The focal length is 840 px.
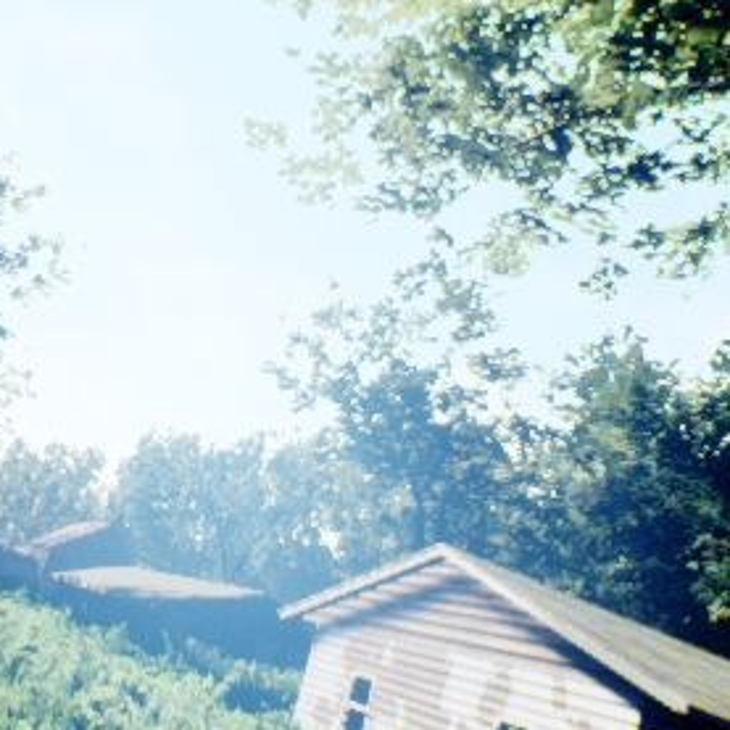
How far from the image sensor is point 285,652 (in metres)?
44.2

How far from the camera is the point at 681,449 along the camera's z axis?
249 ft

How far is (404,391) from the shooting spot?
45645 mm

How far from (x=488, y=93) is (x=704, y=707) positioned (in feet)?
34.4

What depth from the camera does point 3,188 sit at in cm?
4112

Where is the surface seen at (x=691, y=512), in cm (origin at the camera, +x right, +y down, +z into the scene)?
(2405, 1137, 7193)

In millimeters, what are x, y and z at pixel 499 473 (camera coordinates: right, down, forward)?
(6980, 6111, 50484)

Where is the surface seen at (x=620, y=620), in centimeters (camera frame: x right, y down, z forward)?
(578, 611, 2196)

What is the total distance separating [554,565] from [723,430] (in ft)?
55.3

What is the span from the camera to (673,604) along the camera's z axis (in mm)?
75881

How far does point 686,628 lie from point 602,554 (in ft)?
31.1

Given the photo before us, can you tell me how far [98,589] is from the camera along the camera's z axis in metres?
49.3

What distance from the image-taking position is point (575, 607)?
20.1 meters

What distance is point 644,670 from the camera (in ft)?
50.3

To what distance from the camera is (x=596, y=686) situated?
53.2 feet
